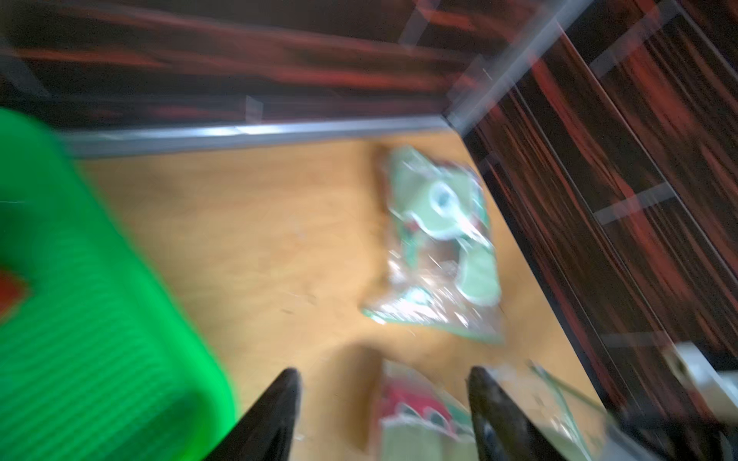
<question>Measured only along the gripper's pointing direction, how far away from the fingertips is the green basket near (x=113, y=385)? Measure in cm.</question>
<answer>9.9 cm</answer>
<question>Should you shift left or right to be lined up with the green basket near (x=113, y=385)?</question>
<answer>left</answer>
